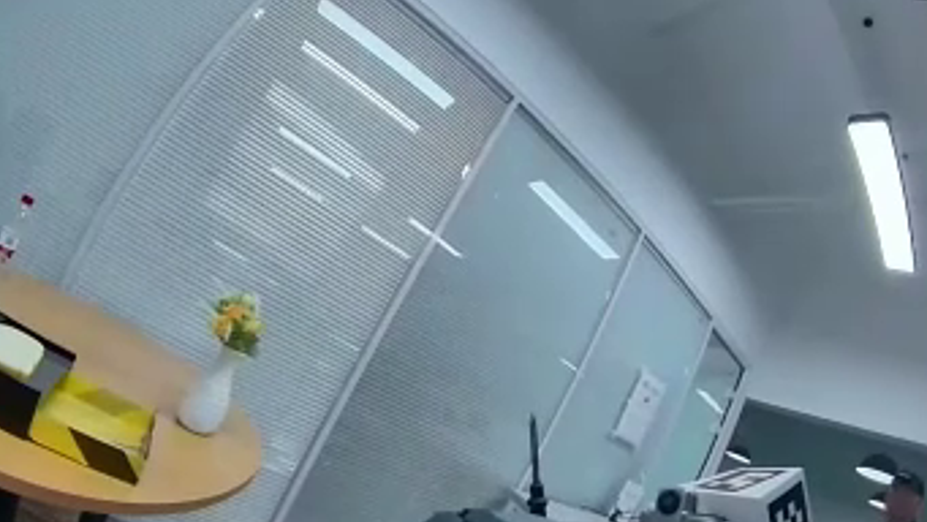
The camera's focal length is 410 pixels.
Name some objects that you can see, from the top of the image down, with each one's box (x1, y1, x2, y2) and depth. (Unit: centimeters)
white vase: [177, 345, 247, 435]; 78.5 cm
yellow box: [27, 372, 155, 484]; 53.2 cm

